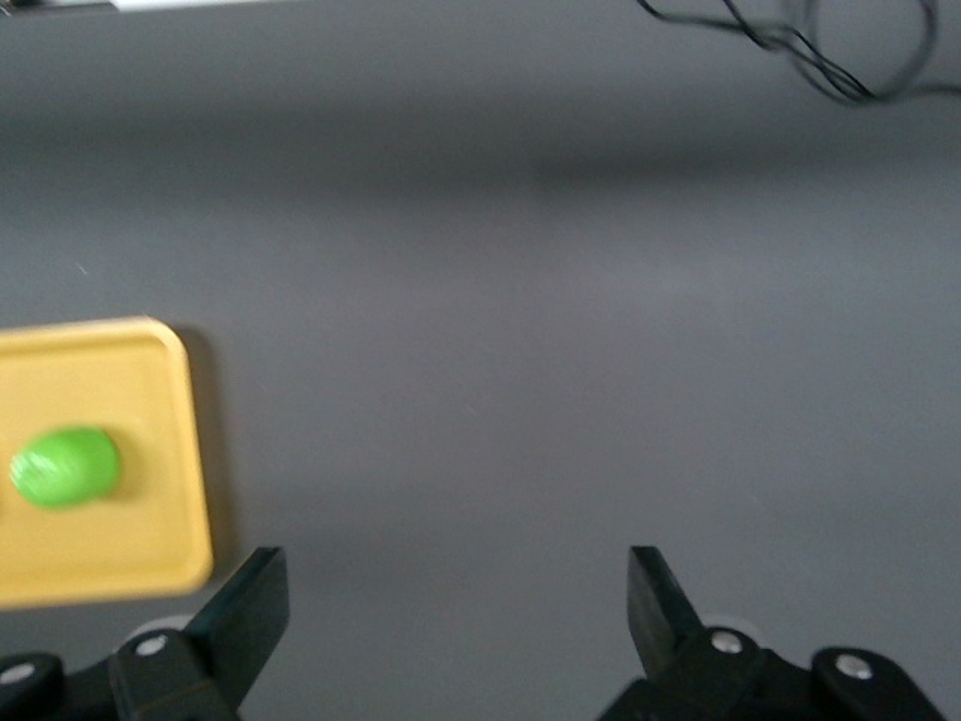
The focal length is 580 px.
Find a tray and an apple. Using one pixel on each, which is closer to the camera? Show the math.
Tray: pixel (173, 451), depth ≈ 58.5 cm
Apple: pixel (65, 466), depth ≈ 52.3 cm
Comparison: 52.3 < 58.5
Answer: apple
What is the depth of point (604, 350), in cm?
56.9
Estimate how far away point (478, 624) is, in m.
0.593
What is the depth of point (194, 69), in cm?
55.7
